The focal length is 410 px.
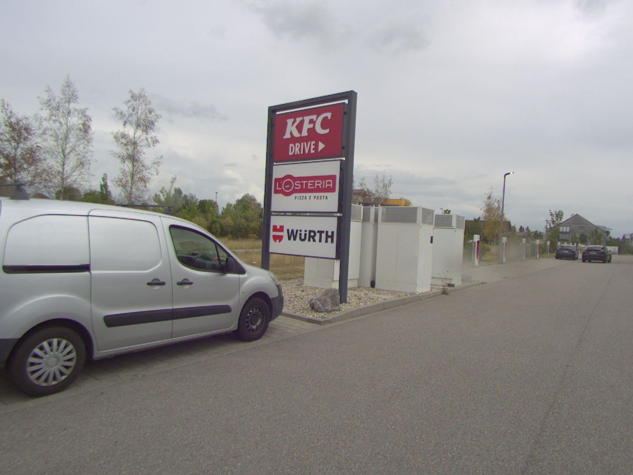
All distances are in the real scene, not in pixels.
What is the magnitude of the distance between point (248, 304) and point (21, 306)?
113 inches

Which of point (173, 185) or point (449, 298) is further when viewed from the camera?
point (173, 185)

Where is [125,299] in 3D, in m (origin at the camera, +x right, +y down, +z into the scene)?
(-2.02, 0.63, 4.38)

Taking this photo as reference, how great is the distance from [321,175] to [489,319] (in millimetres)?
4368

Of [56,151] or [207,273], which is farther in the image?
[56,151]

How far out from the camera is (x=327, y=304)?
7977 millimetres

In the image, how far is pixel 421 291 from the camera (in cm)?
1107

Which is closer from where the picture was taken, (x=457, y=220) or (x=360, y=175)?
(x=457, y=220)

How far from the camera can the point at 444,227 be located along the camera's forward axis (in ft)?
43.5

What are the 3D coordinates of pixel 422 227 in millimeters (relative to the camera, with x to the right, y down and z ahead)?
(2903, -256, 11258)

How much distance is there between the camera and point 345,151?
8.52 meters

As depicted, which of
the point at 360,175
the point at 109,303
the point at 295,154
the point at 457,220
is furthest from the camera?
the point at 360,175

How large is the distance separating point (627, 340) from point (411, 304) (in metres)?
4.01

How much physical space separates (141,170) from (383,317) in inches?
841

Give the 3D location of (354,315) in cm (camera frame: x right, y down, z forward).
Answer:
(72, 142, 782)

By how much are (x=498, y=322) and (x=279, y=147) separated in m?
5.86

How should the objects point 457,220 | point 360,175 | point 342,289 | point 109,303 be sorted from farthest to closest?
1. point 360,175
2. point 457,220
3. point 342,289
4. point 109,303

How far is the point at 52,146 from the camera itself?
23650 millimetres

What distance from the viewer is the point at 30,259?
3.72 m

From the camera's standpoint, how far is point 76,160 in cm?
2495

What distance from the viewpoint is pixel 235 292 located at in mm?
5730

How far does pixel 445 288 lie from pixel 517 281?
4413 millimetres

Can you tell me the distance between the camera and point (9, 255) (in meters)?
3.59
